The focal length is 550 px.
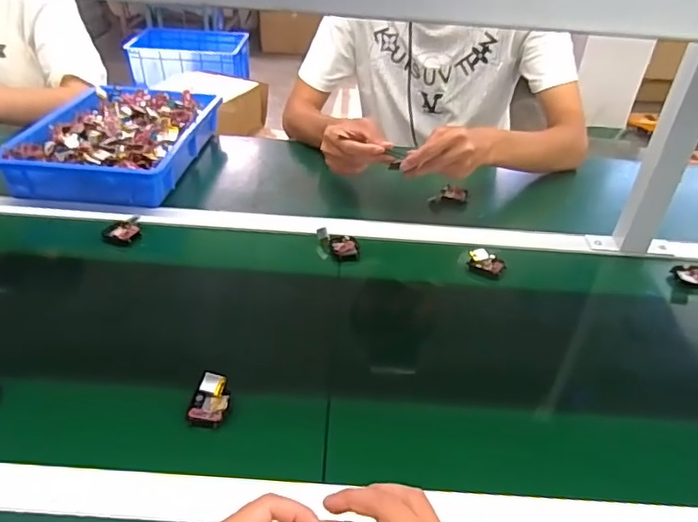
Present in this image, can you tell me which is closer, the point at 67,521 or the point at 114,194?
the point at 67,521

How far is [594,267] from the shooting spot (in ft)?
2.715

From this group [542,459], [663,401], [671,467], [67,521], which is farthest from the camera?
[542,459]

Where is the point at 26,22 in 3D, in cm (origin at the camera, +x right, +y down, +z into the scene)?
(-57.5, -42.4, 102.7)

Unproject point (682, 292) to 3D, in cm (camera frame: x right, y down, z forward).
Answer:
(43.1, 4.1, 69.9)

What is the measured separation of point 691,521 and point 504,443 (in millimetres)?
346

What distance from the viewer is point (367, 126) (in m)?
0.828

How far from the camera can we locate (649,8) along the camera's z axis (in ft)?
0.804

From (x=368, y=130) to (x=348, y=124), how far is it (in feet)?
0.102

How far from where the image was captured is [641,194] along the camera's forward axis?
0.721 meters

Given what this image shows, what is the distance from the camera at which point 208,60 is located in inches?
103.47

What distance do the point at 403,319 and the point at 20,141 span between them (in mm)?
728

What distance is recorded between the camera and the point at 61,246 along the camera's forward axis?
29.13 inches

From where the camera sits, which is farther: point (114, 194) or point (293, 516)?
point (114, 194)

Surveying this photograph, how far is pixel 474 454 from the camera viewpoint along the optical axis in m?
0.790

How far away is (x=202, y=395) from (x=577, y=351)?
61.4 centimetres

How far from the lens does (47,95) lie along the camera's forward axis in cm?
104.6

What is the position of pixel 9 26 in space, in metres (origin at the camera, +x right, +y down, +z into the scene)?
(-0.610, -0.420, 1.035)

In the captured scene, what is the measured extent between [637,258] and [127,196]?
2.366ft

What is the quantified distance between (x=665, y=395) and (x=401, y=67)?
0.689 m

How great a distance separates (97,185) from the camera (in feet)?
2.595

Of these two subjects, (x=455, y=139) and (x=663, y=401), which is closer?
(x=663, y=401)

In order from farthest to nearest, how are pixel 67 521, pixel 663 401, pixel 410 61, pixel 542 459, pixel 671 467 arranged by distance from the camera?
pixel 410 61
pixel 542 459
pixel 663 401
pixel 671 467
pixel 67 521
